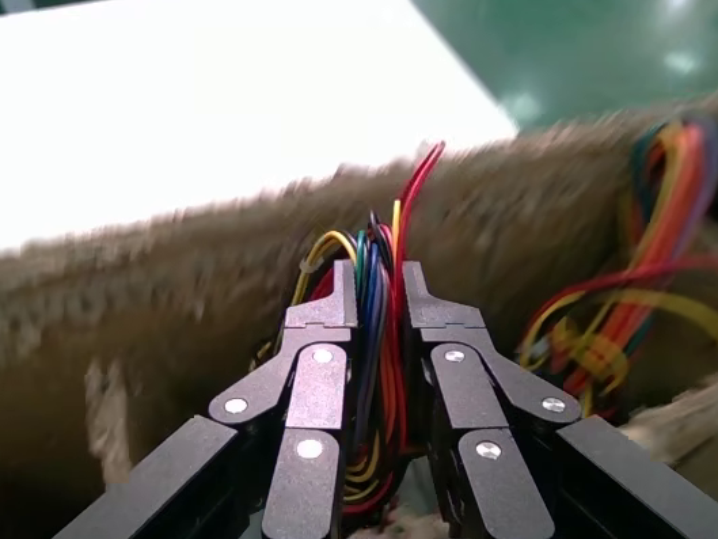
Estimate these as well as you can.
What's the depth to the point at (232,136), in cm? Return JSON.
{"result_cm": 61.8}

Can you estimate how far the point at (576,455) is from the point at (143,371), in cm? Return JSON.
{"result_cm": 15.6}

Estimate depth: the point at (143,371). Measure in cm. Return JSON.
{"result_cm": 20.3}

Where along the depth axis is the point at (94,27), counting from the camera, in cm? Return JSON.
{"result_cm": 75.2}

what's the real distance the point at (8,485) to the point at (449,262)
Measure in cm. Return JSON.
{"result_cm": 19.3}

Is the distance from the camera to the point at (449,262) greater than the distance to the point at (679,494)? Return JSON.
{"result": true}

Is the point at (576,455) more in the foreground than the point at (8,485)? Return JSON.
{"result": true}

